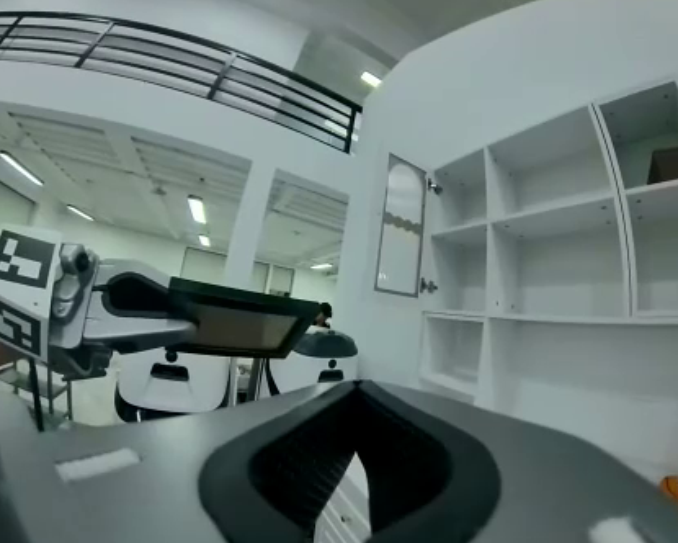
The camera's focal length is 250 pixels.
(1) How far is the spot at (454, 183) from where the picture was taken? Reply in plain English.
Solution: The camera's distance to the spot at (454, 183) comes out to 1.072m.
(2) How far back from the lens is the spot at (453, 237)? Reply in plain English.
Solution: From where the picture was taken, the spot at (453, 237) is about 0.955m away.
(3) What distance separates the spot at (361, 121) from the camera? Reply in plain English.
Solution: The spot at (361, 121) has a depth from the camera of 2.449m.
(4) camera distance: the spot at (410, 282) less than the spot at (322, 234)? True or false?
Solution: true
